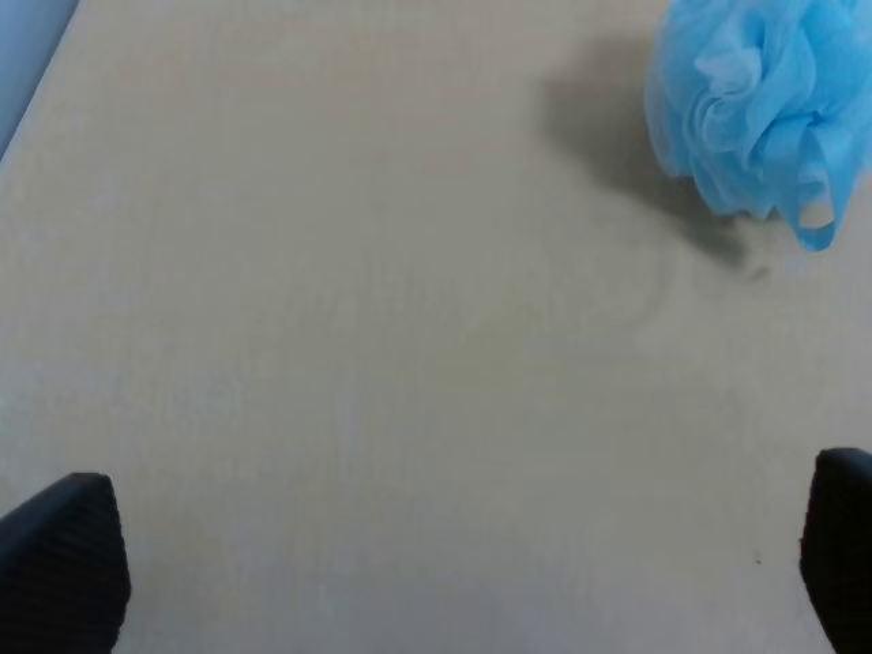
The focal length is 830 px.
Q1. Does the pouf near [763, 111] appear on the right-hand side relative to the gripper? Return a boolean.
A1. True

